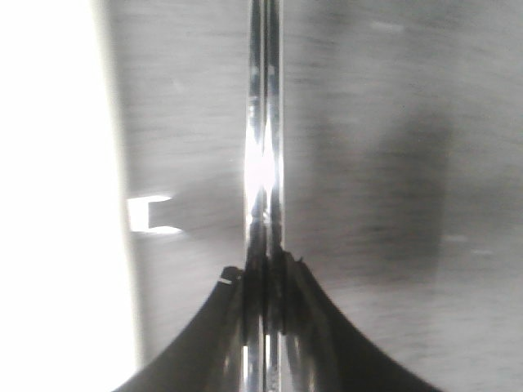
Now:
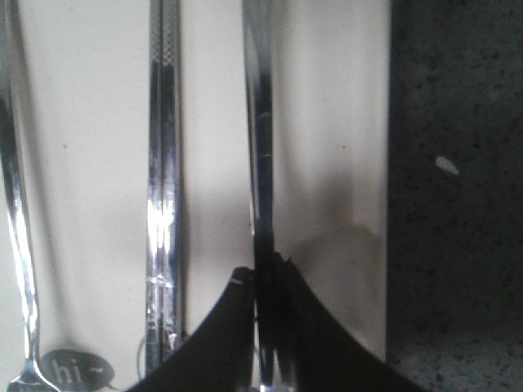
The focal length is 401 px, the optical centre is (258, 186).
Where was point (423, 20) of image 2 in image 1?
out of view
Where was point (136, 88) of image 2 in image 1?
out of view
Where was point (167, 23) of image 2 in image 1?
out of view
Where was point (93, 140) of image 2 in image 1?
out of view
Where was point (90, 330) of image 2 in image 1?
out of view
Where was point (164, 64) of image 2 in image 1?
out of view
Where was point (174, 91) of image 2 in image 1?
out of view
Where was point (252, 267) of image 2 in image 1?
on the gripper
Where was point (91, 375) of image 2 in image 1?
out of view
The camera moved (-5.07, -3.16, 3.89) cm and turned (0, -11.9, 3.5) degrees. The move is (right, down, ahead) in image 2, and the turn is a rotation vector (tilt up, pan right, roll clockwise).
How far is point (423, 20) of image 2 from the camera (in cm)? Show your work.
In image 1: out of view, so can't triangulate
Depth ~ 11.3 cm
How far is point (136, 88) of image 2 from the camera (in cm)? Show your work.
In image 1: out of view, so can't triangulate
Depth ~ 13.2 cm
